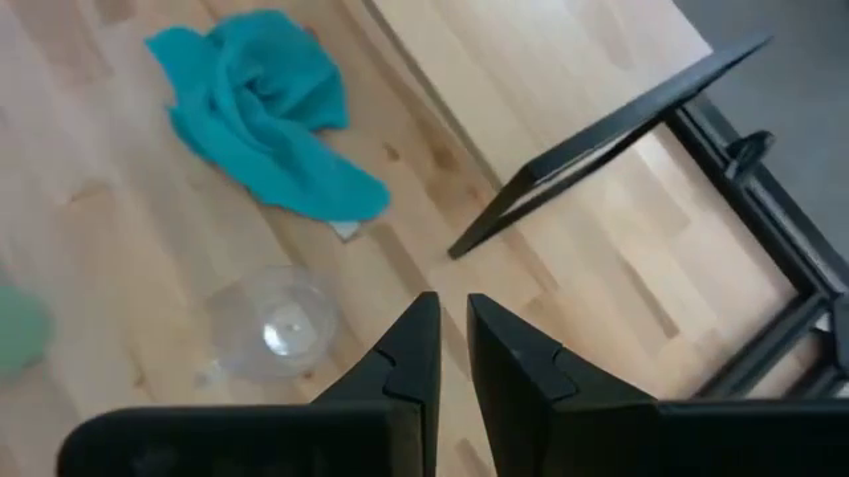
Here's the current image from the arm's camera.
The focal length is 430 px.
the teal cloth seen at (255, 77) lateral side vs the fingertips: left
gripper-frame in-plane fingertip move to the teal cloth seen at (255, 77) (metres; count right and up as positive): -0.142, 0.054
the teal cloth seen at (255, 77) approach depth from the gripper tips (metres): 0.262
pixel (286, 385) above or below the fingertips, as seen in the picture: below
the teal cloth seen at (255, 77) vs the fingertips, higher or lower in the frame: higher
